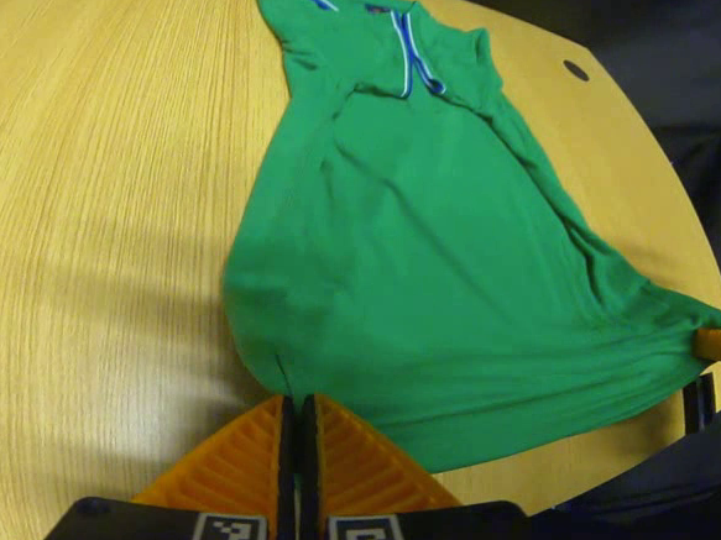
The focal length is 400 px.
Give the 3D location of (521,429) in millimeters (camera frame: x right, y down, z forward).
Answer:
(90, 97, 187)

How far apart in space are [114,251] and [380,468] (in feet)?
0.494

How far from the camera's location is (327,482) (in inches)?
3.15

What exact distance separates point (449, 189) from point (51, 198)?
0.228 metres

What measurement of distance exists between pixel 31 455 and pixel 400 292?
0.660 feet

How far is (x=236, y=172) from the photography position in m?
0.190

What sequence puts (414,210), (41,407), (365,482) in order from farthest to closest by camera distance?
(414,210) > (41,407) > (365,482)

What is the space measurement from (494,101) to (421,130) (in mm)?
102

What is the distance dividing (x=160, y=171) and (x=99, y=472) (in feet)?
0.548

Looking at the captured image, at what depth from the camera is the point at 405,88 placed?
0.251 meters

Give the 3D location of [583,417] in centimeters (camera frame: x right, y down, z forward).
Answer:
(14.4, 10.4, 20.5)

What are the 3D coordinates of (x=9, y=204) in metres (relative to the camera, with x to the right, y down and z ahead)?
(-0.188, -0.039, 0.149)

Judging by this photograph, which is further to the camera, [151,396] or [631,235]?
[631,235]

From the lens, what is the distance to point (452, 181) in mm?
233

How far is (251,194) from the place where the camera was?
0.606ft

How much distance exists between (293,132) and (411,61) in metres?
0.144

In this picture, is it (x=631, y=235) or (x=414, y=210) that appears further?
(x=631, y=235)

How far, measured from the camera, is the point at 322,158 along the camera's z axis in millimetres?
206

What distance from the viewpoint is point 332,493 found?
75 millimetres

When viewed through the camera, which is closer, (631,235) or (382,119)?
(382,119)

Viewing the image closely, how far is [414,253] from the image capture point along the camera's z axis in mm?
203

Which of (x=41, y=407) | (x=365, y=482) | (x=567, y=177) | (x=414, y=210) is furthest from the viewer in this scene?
(x=567, y=177)

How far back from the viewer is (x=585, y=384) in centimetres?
20.9
